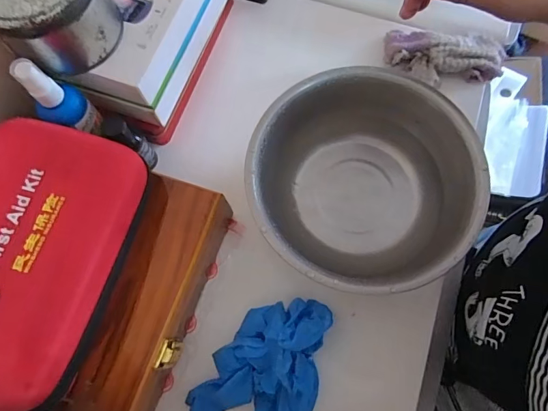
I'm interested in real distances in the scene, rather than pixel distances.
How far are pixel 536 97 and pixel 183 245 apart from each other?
1202 mm

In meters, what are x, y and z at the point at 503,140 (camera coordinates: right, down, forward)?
(0.673, -0.191, 1.129)

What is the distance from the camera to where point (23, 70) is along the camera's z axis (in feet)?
1.017

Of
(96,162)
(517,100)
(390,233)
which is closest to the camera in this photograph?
(96,162)

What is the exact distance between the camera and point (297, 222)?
0.383 metres

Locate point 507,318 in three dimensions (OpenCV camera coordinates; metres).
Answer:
(0.168, 0.081, 0.277)

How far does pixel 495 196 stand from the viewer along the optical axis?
3.916 ft

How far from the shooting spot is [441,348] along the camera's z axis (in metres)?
0.418

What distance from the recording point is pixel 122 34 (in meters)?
0.360

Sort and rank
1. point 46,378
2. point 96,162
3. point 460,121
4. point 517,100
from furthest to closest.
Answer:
point 517,100 > point 460,121 > point 96,162 > point 46,378

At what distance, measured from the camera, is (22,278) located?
28.5 centimetres

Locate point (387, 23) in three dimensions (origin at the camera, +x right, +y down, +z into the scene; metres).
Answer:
(0.140, -0.224, 0.483)

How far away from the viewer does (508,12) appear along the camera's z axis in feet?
0.943

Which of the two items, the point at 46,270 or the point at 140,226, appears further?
the point at 140,226

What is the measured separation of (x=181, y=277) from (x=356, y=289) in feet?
0.478

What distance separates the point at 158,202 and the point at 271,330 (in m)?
0.147

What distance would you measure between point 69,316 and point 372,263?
0.253 m

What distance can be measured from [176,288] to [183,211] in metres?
0.065

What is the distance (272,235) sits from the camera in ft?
1.082

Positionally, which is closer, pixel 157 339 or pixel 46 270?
pixel 46 270

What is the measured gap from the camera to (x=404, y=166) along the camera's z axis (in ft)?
1.332

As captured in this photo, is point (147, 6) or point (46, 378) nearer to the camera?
point (46, 378)

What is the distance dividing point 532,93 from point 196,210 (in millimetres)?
1178
